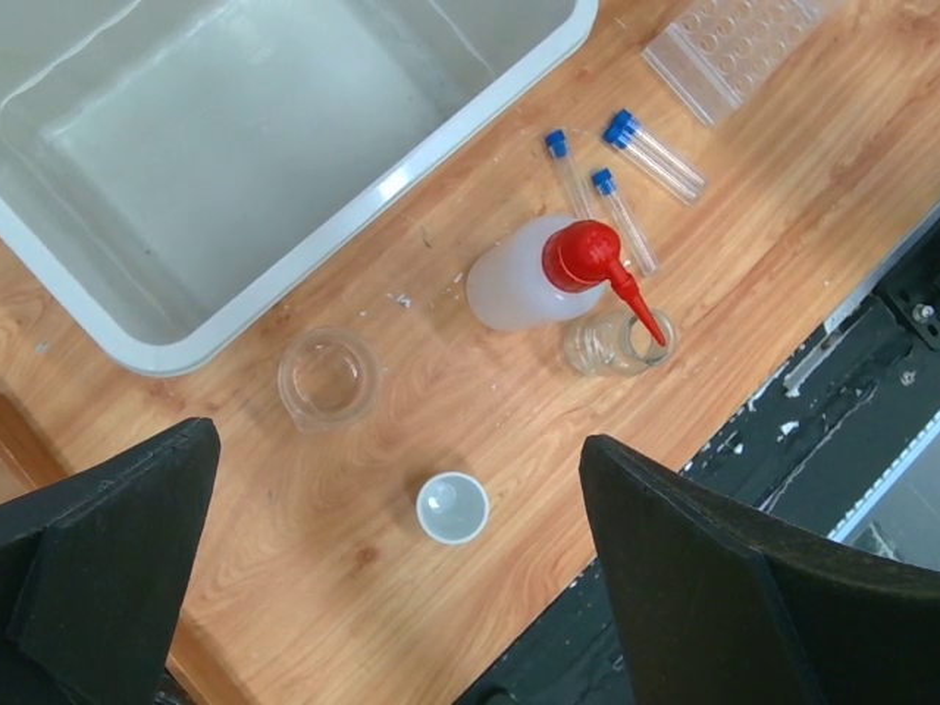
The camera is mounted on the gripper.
Question: If horizontal pixel positions are counted from the image's right edge, is the bottle at column 536, row 282's value larger or smaller than the gripper's?
Answer: smaller

Question: A curtain is raised over the photo from its bottom edge. Which of the red nozzle at column 583, row 248 or the tiny white cup at column 454, row 505 gets covered first?
Answer: the tiny white cup

